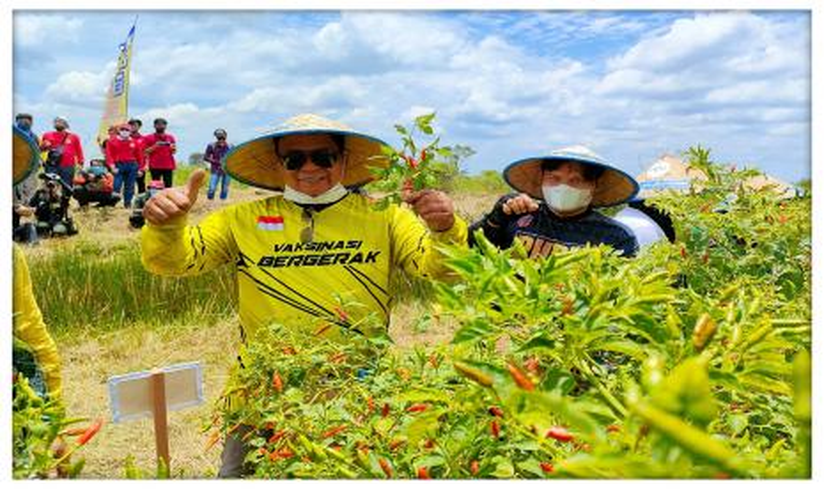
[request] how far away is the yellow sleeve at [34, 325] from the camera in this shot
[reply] About 259.8cm
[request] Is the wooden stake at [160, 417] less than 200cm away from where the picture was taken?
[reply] No
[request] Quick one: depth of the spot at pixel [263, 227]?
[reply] About 299.9cm
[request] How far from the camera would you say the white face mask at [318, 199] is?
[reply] About 303.1cm
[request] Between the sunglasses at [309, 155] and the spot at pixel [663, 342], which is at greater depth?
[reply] The sunglasses at [309, 155]
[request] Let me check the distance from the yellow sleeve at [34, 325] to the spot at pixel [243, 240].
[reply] About 61.4cm
